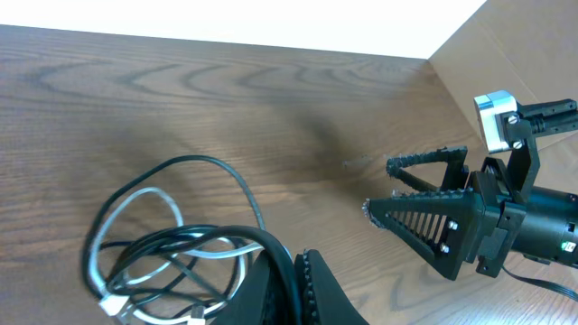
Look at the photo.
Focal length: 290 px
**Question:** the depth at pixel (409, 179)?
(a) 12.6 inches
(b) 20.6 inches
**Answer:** (a) 12.6 inches

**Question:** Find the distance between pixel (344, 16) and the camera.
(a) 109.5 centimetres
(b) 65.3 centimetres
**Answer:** (b) 65.3 centimetres

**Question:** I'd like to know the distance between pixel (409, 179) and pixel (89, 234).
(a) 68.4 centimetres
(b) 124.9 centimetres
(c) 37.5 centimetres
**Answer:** (c) 37.5 centimetres

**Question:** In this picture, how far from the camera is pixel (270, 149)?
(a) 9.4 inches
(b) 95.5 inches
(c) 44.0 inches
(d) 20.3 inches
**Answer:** (d) 20.3 inches

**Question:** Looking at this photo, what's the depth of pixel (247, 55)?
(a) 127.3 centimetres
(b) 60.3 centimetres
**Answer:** (b) 60.3 centimetres

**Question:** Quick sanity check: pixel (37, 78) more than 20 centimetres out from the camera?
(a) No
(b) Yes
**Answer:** (b) Yes

